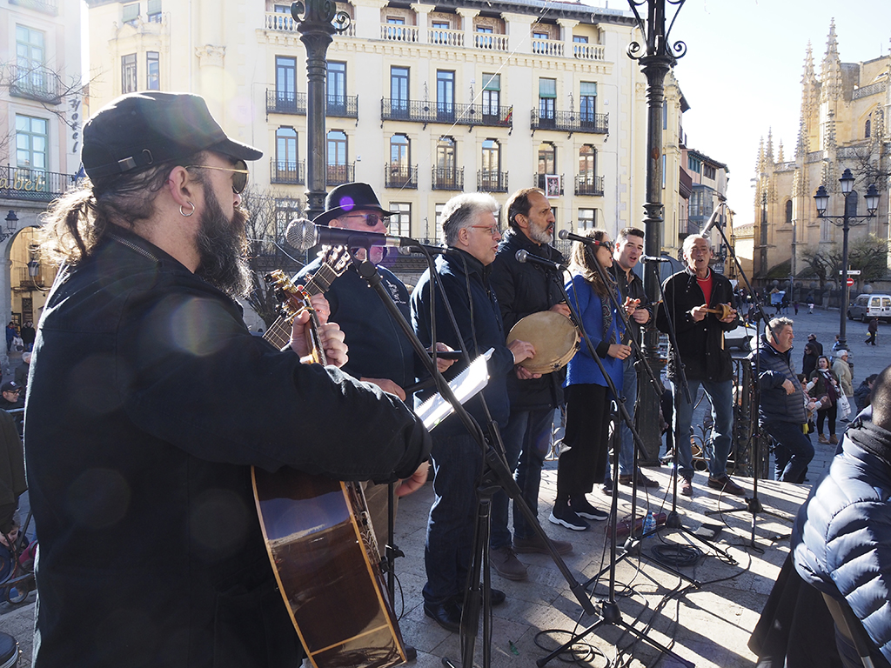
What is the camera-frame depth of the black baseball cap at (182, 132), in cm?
113.0
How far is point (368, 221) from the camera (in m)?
2.377
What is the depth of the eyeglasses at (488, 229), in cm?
288.0
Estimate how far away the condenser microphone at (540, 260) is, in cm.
278.0
